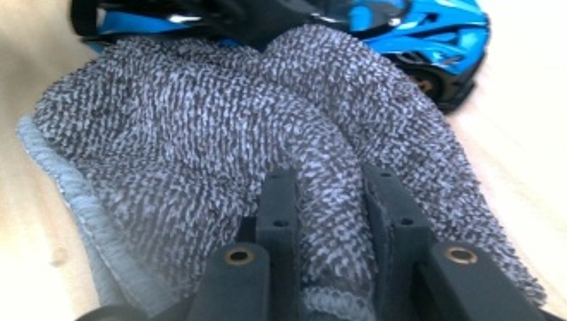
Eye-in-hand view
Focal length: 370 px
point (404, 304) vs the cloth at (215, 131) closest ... point (404, 304)
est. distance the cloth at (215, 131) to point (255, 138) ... 1.0 cm
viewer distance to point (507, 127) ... 13.4 cm
